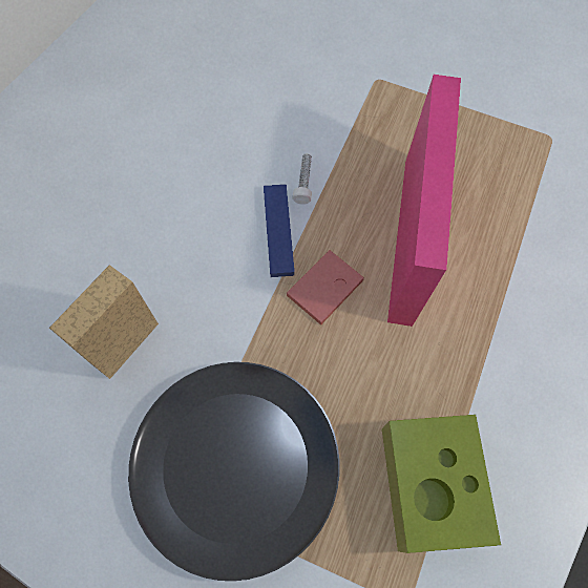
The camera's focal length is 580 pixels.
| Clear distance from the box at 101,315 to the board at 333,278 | 0.15 meters |
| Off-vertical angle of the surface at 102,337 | 0 deg |
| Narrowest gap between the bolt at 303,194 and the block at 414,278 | 0.11 meters |
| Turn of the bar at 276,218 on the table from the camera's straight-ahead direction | 6 deg |
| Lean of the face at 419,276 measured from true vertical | 0 deg |
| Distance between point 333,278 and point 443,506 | 0.26 meters |
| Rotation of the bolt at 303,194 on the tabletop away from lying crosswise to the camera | 83 deg |
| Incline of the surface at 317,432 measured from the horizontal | 21 deg |
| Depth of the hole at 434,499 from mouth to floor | 0.02 meters |
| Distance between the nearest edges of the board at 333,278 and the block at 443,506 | 0.13 meters |
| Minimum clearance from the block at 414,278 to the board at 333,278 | 0.03 meters |
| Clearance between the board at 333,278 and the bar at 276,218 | 0.01 meters |
